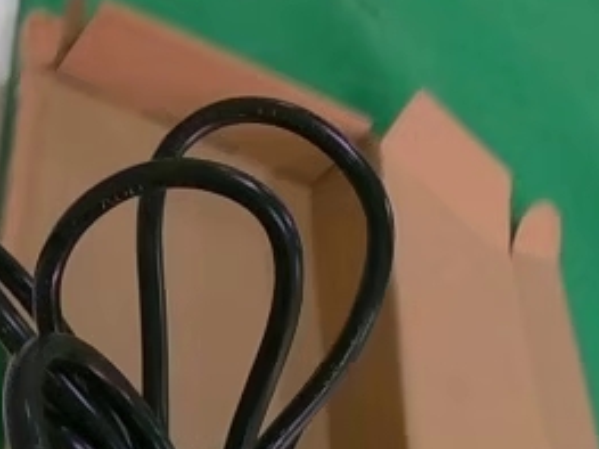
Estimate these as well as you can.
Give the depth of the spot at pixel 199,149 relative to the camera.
493 millimetres

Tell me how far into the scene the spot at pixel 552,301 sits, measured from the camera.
647 millimetres

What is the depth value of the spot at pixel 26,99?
385 millimetres

